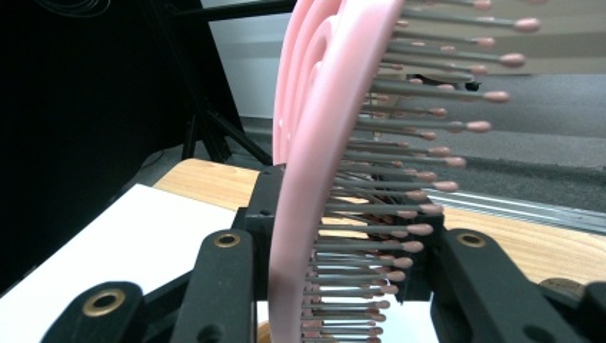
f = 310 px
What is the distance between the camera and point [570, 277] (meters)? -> Approximately 0.272 m.
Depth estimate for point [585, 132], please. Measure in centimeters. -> I'd estimate 126.5 cm.
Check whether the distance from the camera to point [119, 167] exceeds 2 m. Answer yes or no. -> No.
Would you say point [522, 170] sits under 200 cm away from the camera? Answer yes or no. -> Yes.
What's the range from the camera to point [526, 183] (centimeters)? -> Approximately 112.9 cm.
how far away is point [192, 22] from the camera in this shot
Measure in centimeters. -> About 114.8 cm.
